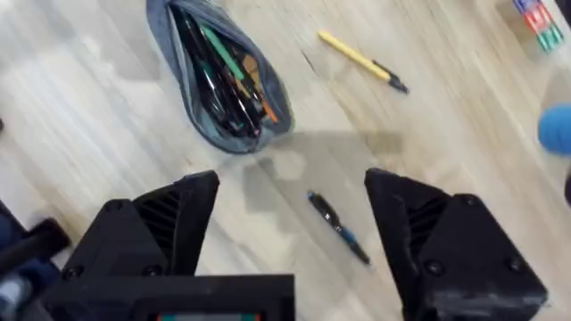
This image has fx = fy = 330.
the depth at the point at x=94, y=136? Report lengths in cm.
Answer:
43.6 cm.
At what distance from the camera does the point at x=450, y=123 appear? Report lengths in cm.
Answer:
44.5 cm.
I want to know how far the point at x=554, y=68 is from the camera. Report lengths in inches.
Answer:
17.4 in.
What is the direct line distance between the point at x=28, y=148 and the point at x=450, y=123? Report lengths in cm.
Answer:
56.8 cm.
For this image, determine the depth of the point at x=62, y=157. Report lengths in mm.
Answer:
437 mm.
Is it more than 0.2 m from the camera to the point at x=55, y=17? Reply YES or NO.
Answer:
YES.
